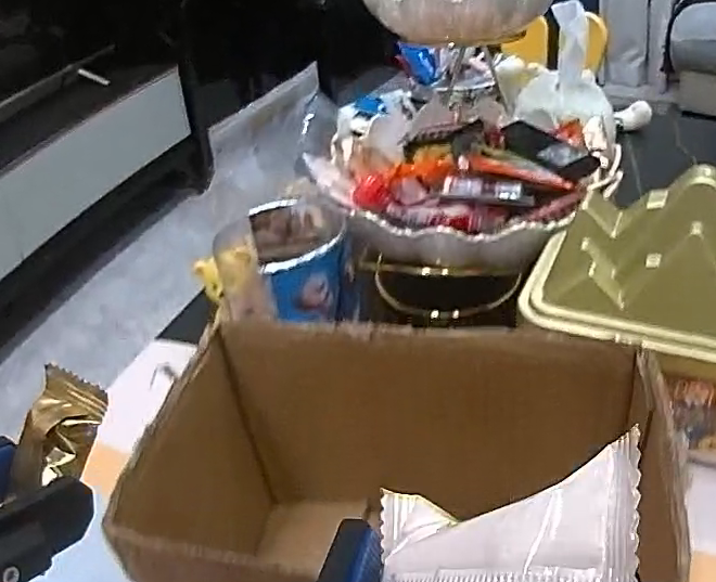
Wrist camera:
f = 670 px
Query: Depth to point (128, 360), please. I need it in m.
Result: 1.31 m
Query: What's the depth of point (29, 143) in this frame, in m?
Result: 1.41 m
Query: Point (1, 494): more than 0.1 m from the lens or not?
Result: yes
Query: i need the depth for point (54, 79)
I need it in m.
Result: 1.66 m
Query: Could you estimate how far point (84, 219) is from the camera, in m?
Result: 1.53 m
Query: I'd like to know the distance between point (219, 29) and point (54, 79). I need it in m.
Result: 0.50 m
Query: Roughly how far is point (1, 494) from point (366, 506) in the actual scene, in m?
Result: 0.28 m
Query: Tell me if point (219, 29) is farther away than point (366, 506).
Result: yes
